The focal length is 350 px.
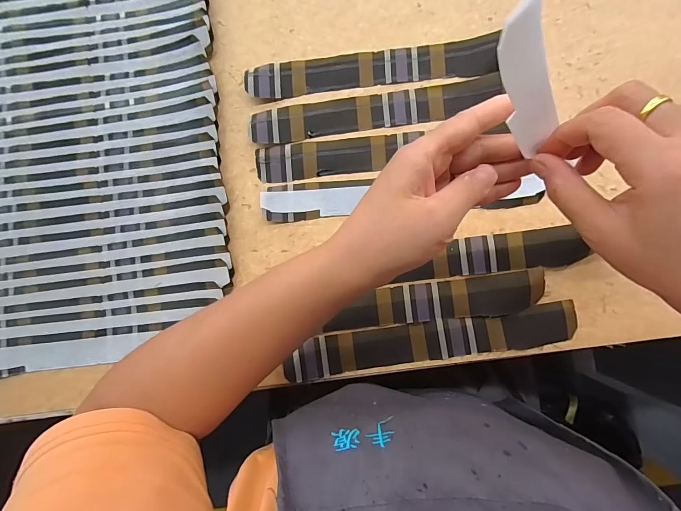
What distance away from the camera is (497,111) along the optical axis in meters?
0.197

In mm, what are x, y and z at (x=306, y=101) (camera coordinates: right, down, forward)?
(-33, -152, 348)

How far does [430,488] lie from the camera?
0.618 feet

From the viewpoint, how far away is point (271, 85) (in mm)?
348

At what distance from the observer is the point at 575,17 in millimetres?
329

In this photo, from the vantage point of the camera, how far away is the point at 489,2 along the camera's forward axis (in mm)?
339

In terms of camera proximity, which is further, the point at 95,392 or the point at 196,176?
the point at 196,176

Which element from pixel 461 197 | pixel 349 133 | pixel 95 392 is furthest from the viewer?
pixel 349 133

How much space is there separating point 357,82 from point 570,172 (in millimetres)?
225

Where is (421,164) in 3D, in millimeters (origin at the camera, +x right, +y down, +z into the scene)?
(43, -48, 189)

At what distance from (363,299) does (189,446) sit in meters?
0.179

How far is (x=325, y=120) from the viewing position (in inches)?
13.62

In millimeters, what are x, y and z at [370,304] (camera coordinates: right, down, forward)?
(29, 47, 335)

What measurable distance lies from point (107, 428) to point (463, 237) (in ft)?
0.985

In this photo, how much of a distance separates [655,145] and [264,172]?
29.1 centimetres

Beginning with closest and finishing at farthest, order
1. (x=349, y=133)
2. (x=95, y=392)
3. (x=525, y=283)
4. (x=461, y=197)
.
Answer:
(x=461, y=197) → (x=95, y=392) → (x=525, y=283) → (x=349, y=133)

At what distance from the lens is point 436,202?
182 millimetres

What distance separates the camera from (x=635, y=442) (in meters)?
0.728

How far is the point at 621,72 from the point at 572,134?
216 mm

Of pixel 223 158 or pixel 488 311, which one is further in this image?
pixel 223 158

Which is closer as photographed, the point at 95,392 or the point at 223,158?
the point at 95,392

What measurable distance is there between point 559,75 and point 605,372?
872mm

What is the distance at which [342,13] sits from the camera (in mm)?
349
